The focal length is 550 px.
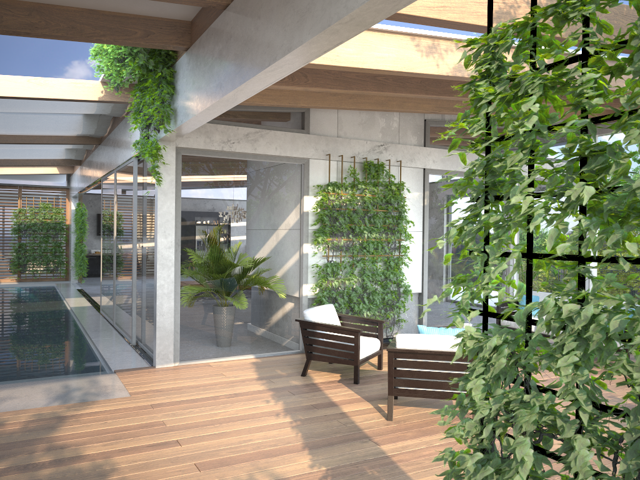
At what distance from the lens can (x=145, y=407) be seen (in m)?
5.10

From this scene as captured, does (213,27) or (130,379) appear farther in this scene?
(130,379)

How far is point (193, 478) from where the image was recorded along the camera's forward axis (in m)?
3.64

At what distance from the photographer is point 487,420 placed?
6.67ft

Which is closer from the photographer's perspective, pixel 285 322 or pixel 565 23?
pixel 565 23

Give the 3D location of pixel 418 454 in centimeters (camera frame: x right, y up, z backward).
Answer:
(73, -158, -410)

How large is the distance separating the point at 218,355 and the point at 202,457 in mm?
3063

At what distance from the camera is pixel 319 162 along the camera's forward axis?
25.1 ft

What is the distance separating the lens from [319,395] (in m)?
5.54

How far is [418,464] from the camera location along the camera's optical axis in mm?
3916

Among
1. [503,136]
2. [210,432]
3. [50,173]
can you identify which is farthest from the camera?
[50,173]

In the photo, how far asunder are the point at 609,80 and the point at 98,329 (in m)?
9.14

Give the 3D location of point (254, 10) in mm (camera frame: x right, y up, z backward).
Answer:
(-460, 1604, -3871)

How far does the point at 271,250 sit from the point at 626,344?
5992mm

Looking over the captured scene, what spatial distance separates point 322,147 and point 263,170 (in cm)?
93

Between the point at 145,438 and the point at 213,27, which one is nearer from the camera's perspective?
the point at 145,438

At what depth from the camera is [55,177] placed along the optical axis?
18242 millimetres

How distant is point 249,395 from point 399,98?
4.46 metres

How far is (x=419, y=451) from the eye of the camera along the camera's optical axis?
415 cm

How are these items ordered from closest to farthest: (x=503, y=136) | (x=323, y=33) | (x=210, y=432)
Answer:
1. (x=503, y=136)
2. (x=323, y=33)
3. (x=210, y=432)

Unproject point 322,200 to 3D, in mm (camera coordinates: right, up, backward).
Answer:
(30, 538, -7508)

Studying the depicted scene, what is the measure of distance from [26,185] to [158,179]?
1387 centimetres

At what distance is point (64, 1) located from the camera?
4.77 metres
